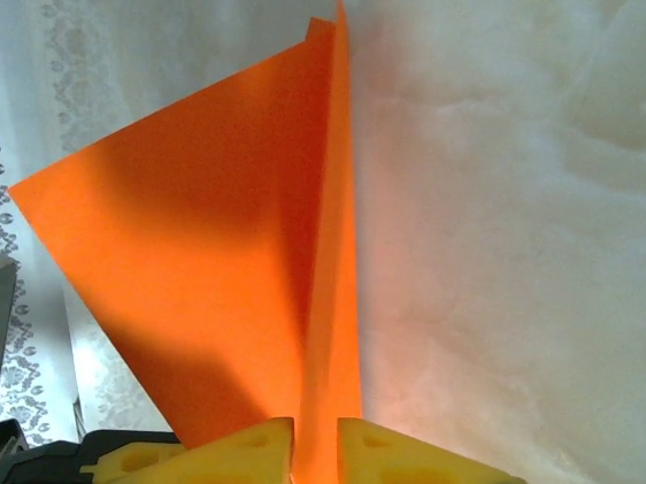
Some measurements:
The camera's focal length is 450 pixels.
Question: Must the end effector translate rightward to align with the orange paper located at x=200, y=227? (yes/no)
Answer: no

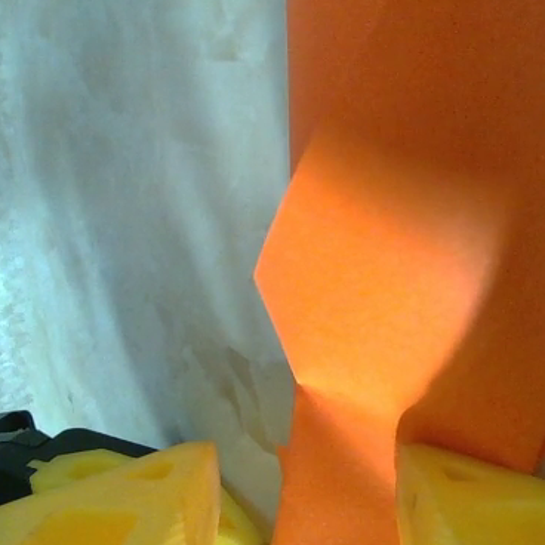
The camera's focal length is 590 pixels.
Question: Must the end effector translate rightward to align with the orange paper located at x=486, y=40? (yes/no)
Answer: yes

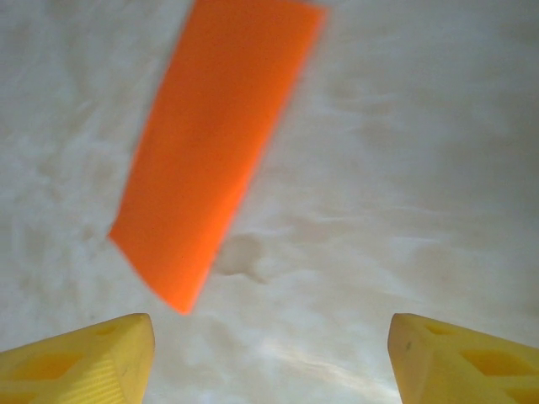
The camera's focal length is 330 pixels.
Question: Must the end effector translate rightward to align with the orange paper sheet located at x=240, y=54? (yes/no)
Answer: no

